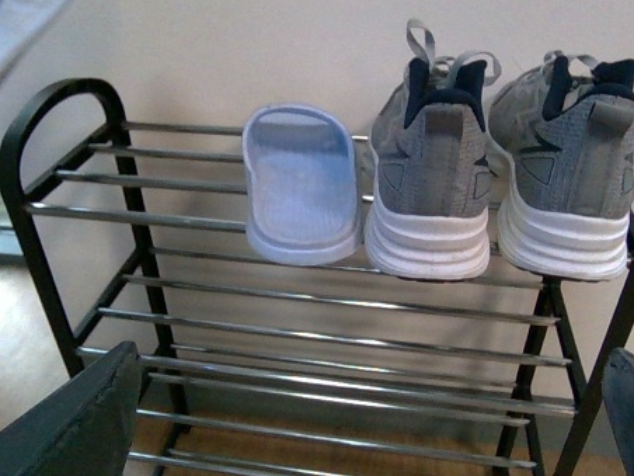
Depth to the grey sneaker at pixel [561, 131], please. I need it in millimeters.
319mm
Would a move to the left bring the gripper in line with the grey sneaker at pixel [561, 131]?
nope
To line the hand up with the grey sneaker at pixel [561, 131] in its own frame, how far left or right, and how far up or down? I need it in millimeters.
126mm right, 38mm down
